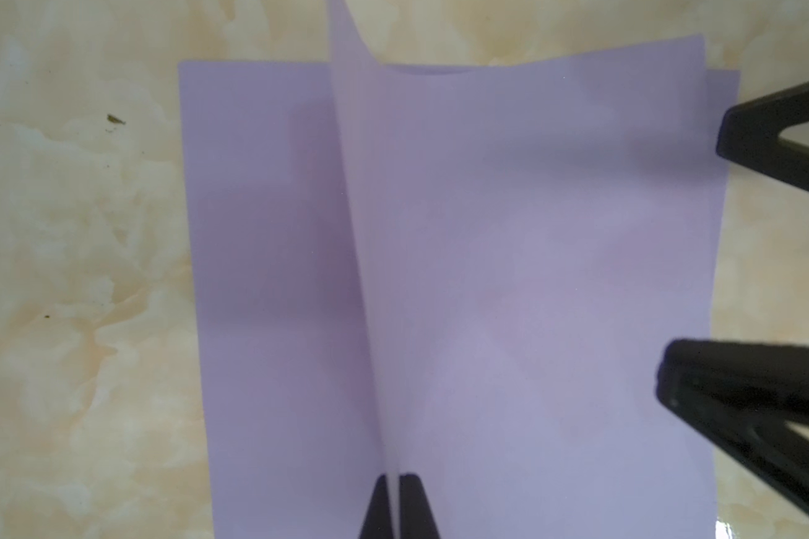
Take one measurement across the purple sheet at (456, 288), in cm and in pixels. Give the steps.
True size ~ 19.7 cm
Edge pixels: (194, 276), (709, 300)
Size in pixels = sqrt((709 - 194)**2 + (300 - 276)**2) = 516 px
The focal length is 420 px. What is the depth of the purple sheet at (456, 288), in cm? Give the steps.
Depth = focal length * true size / size in pixels = 420 * 19.7 / 516 = 16.0 cm
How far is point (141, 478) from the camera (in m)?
0.165
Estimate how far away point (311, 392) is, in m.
0.162
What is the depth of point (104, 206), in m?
0.147
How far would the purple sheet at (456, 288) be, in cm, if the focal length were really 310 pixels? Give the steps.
Depth = focal length * true size / size in pixels = 310 * 19.7 / 516 = 11.8 cm
